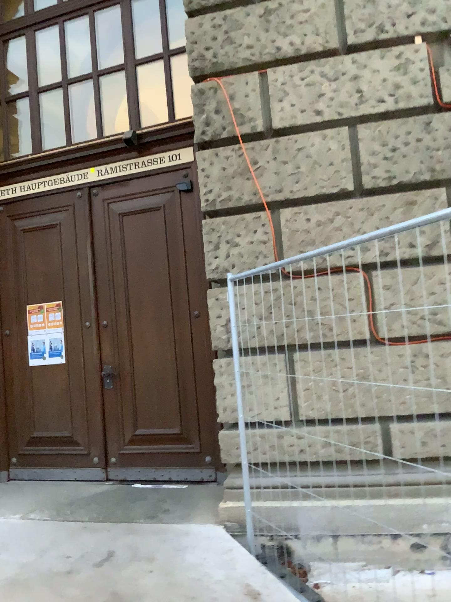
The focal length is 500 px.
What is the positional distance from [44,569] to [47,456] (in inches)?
78.2

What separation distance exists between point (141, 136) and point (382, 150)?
89.1 inches

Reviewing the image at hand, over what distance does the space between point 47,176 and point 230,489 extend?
3.42 meters

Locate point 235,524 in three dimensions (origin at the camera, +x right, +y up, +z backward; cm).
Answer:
(7, -154, -335)

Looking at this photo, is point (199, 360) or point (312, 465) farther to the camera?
point (199, 360)

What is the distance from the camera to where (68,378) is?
15.8ft

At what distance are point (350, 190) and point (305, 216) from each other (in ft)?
1.12

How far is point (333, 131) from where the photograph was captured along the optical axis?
3441 millimetres

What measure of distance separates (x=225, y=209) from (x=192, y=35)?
1346 millimetres

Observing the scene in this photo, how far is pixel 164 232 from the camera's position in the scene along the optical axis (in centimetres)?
454

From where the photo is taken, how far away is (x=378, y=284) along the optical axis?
3117 mm

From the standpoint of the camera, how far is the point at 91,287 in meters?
4.78

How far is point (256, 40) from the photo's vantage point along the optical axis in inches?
141

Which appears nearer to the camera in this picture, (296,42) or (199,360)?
(296,42)

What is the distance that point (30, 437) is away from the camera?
16.2 ft

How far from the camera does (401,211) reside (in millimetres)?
3334

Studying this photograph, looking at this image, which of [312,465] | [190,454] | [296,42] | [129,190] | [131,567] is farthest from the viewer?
[129,190]

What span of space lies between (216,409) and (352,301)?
1304 mm

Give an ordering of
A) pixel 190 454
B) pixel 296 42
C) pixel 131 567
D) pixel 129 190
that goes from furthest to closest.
pixel 129 190 → pixel 190 454 → pixel 296 42 → pixel 131 567

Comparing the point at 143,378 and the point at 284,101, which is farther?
the point at 143,378

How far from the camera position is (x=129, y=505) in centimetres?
384

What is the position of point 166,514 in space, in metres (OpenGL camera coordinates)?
(-0.41, -1.58, -3.59)

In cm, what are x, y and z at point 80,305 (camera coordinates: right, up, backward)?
(-139, -11, -480)
